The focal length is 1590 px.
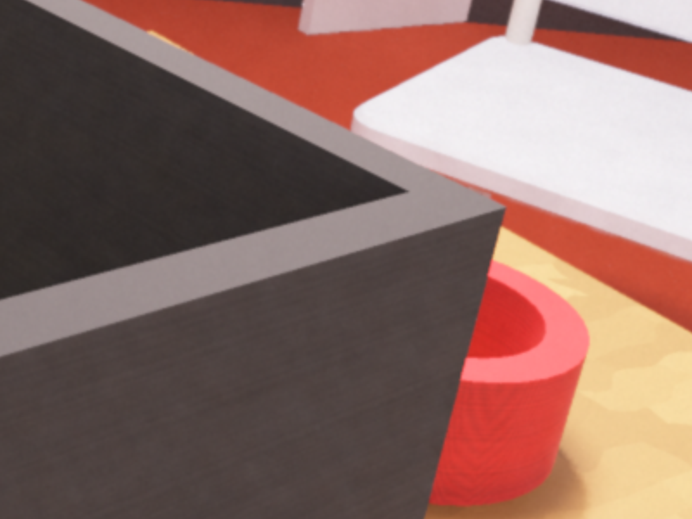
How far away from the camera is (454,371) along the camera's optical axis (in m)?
0.327

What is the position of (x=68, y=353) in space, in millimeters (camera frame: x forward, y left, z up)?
(234, 41, -14)

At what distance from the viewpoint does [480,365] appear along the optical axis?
0.521 meters

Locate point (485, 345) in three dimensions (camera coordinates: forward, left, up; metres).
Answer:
(0.597, -0.052, -0.032)

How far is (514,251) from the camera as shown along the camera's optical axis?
743 millimetres

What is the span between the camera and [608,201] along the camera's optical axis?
4.565ft

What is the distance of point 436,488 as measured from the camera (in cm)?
52.7

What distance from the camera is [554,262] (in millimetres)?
741

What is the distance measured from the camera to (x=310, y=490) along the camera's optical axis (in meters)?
0.304

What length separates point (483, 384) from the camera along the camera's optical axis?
51.2cm

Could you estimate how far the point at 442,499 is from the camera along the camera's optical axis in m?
0.529

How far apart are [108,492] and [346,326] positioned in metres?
0.057

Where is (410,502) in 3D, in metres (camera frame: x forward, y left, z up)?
(0.337, -0.014, -0.052)
